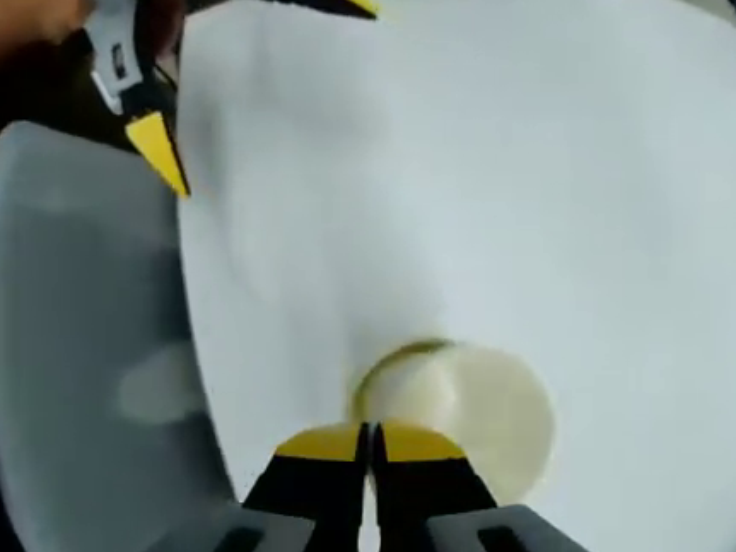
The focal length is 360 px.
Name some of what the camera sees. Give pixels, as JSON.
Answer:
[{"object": "top cup", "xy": [468, 411]}]

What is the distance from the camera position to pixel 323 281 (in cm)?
26.5

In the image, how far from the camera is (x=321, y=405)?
0.252m

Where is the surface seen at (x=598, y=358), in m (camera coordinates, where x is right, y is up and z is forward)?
(0.191, -0.070, 0.252)

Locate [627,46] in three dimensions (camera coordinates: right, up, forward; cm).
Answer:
(32.8, 28.3, 29.9)

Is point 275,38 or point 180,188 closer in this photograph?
point 180,188

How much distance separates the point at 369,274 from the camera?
0.265m

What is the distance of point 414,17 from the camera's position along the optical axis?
0.300 metres

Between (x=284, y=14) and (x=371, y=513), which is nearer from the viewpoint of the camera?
(x=371, y=513)

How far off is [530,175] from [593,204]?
66 mm

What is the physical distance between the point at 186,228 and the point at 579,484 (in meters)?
0.401

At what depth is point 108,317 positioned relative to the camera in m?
0.229

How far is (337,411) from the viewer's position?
0.826ft

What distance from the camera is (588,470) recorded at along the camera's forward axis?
23.8cm

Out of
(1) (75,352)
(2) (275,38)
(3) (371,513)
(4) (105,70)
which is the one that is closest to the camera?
(4) (105,70)

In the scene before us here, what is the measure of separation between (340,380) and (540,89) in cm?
31.5

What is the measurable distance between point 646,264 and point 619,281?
1.62 inches

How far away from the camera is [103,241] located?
0.227 metres
